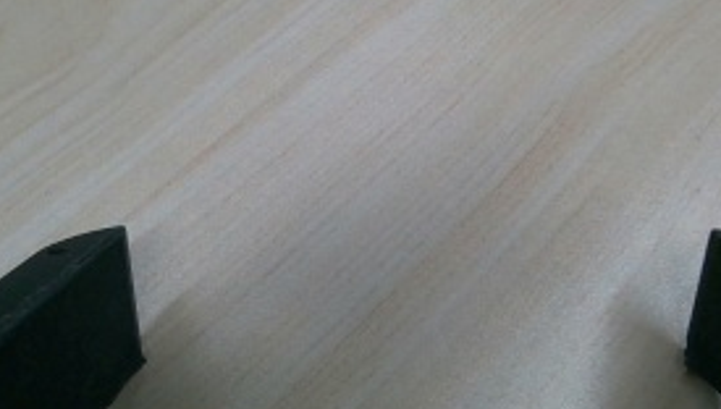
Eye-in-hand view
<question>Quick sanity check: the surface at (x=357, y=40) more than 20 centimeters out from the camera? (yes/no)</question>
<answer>no</answer>
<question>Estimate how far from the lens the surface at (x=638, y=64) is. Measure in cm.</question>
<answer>12.5 centimeters</answer>
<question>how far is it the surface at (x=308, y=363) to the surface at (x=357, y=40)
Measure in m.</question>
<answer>0.072 meters</answer>
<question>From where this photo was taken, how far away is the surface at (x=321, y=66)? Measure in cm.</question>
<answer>12.4 centimeters</answer>
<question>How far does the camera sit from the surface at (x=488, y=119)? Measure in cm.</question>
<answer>11.8 centimeters</answer>
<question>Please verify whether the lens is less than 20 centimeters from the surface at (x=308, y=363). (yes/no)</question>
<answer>yes</answer>
